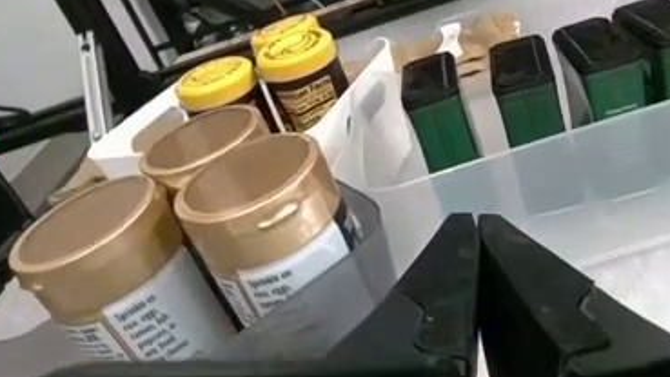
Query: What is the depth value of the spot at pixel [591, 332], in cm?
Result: 6.1
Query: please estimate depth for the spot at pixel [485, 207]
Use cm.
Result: 25.5
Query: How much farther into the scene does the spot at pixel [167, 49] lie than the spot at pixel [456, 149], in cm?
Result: 325.3
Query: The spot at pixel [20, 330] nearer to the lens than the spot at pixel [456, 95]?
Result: No
